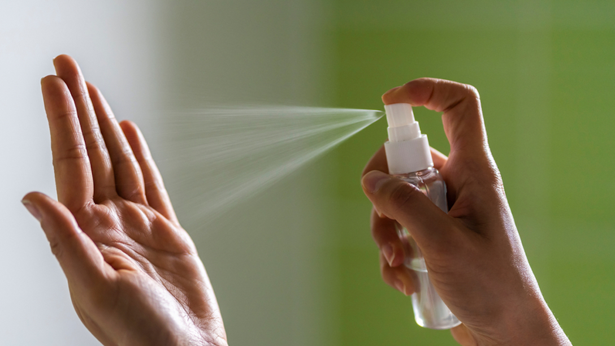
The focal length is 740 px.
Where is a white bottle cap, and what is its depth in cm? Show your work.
Position in the image: (405, 142)
Endpoints: (397, 104), (412, 172)
Apparent size = √((412 − 397)² + (172 − 104)²) = 70 px
Actual size ≈ 3.7 cm
Distance from the camera = focal length × actual size ÷ apparent size = 740 × 3.7 ÷ 70 = 39.1 cm
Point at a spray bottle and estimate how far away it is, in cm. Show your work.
Position in the image: (433, 187)
Endpoints: (402, 104), (433, 327)
Apparent size = √((433 − 402)² + (327 − 104)²) = 225 px
Actual size ≈ 12.1 cm
Distance from the camera = focal length × actual size ÷ apparent size = 740 × 12.1 ÷ 225 = 39.8 cm
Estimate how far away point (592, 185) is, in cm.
53.5
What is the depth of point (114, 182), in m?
0.406
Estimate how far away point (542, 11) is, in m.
0.528
